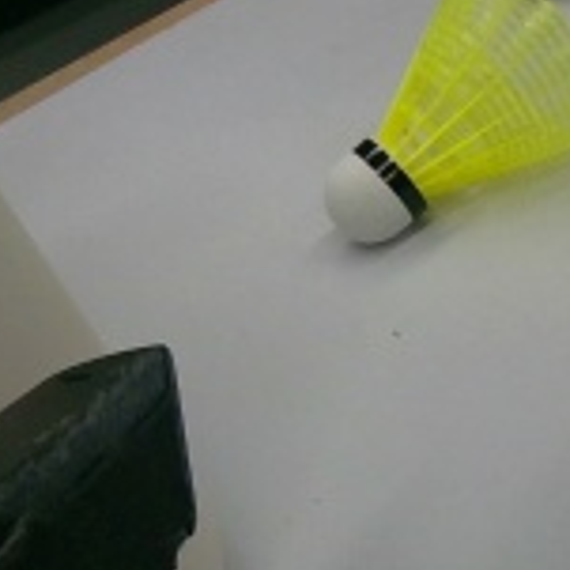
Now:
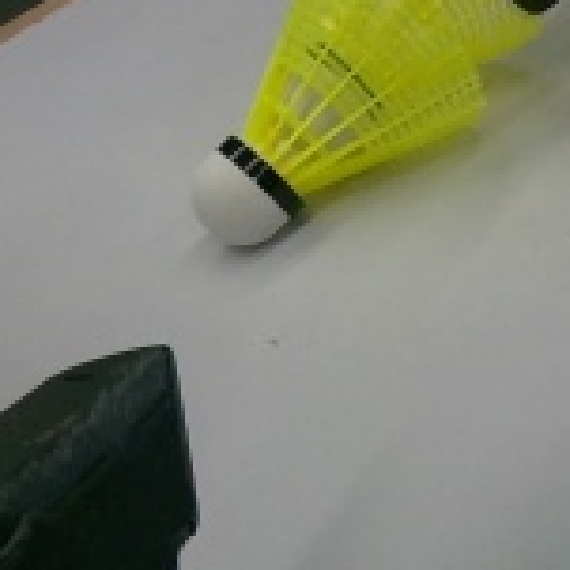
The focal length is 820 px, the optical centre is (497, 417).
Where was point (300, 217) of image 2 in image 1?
[423, 219]
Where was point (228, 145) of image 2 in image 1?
[363, 147]
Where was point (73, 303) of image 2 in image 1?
[205, 287]
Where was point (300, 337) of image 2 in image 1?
[421, 333]
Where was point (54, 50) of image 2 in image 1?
[192, 52]
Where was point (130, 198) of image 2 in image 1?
[261, 192]
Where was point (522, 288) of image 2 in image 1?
out of view
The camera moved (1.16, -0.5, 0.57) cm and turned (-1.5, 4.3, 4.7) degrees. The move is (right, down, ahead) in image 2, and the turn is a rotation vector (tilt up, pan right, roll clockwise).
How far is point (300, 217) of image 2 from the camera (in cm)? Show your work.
Match in image 1: (423, 219)
Lens distortion: small
Without the rotation = (423, 219) rotated by (1.5, -4.3, -4.7) degrees = (343, 203)
Disparity in x = 343 - 300 = 43 px
Pixels from centre = 343 - 497 = -154 px
Depth = (focal length * move right - pixels from centre * move ahead) / disparity = (820 * 1.16 - (-154) * 0.57) / 43 = (951.2 - (-87.78)) / 43 = 1038.98 / 43 = 24.2 cm
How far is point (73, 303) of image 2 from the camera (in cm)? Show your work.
Match in image 1: (205, 287)
Lens distortion: small
Without the rotation = (205, 287) rotated by (1.5, -4.3, -4.7) degrees = (121, 288)
Disparity in x = 121 - 73 = 48 px
Pixels from centre = 121 - 497 = -376 px
Depth = (focal length * move right - pixels from centre * move ahead) / disparity = (820 * 1.16 - (-376) * 0.57) / 48 = (951.2 - (-214.32)) / 48 = 1165.52 / 48 = 24.3 cm
